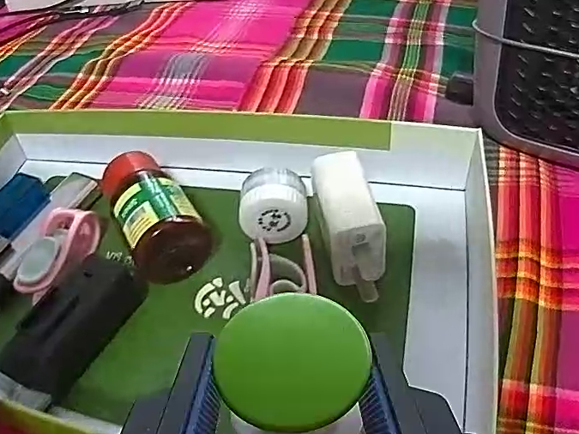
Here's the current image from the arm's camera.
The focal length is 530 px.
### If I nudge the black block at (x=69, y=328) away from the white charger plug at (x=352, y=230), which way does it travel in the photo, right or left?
left

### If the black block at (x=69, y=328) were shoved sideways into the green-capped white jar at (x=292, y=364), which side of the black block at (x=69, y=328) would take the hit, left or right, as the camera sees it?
right

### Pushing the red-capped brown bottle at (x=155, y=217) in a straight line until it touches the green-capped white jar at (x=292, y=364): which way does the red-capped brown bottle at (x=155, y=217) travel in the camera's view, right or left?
right

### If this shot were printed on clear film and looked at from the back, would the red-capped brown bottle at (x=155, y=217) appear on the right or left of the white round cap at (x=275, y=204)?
right

